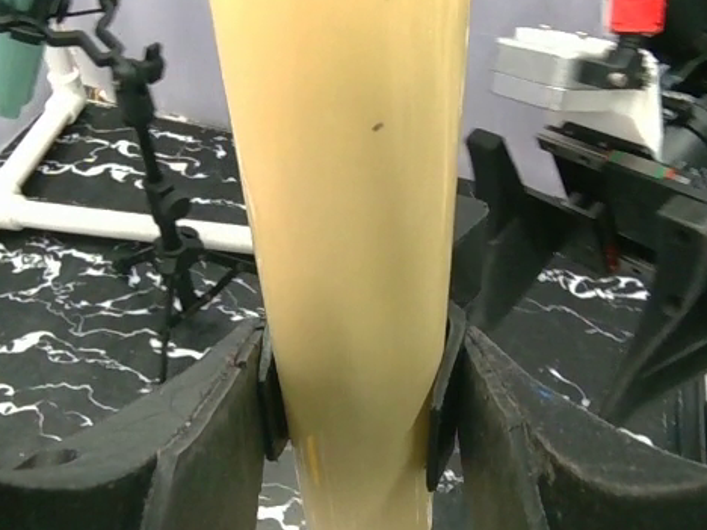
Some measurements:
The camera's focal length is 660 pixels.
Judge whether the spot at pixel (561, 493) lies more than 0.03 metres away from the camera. yes
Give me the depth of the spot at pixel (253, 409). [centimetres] I'd estimate 12.0 centimetres.
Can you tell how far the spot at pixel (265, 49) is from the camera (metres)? Close to 0.079 metres.
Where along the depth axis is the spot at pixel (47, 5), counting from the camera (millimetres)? Around 382 millimetres.
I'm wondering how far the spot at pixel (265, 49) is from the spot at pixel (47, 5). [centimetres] They're about 36.9 centimetres apart.
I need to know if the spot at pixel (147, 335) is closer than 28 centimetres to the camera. no
